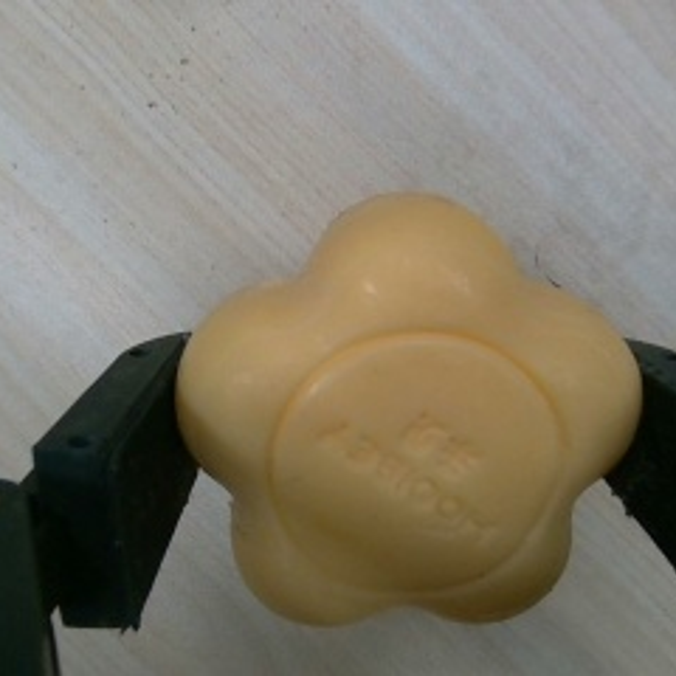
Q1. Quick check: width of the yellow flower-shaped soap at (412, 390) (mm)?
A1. 53 mm.

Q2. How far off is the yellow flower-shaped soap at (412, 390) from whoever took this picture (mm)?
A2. 69 mm.

